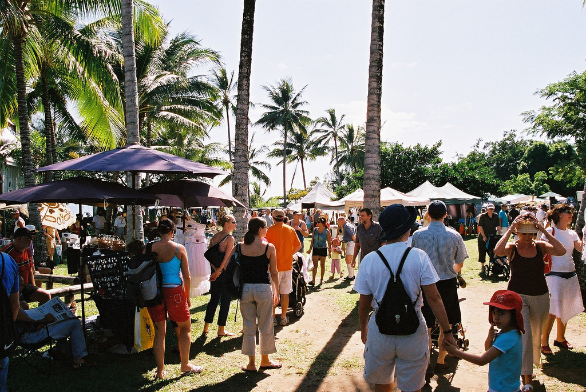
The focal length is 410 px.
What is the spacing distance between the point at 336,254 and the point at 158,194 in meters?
6.19

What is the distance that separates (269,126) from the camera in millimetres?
42375

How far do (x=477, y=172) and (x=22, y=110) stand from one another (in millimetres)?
27499

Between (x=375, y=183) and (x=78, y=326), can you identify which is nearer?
(x=78, y=326)

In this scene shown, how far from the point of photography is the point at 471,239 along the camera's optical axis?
22.9m

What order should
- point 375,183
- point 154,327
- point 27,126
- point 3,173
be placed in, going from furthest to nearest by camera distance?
1. point 3,173
2. point 27,126
3. point 375,183
4. point 154,327

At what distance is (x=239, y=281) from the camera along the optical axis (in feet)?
16.2

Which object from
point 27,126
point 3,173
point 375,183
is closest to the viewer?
point 375,183

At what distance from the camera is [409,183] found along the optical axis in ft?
104

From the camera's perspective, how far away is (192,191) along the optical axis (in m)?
6.83

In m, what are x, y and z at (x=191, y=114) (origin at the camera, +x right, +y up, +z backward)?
(-6.25, 5.05, -25.38)

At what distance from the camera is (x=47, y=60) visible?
51.6ft

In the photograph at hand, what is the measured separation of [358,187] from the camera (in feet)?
114

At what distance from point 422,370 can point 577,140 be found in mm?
23502

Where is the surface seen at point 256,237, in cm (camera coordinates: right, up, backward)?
(-46, -51, -511)

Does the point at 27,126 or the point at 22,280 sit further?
the point at 27,126

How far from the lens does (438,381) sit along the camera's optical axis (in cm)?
476

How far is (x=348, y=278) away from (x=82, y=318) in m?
7.32

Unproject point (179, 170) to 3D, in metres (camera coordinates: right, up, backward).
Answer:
(-1.53, 0.35, -5.57)

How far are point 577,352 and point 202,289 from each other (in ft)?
22.7

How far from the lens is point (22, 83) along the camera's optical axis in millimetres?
13297

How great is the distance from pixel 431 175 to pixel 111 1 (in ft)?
81.2
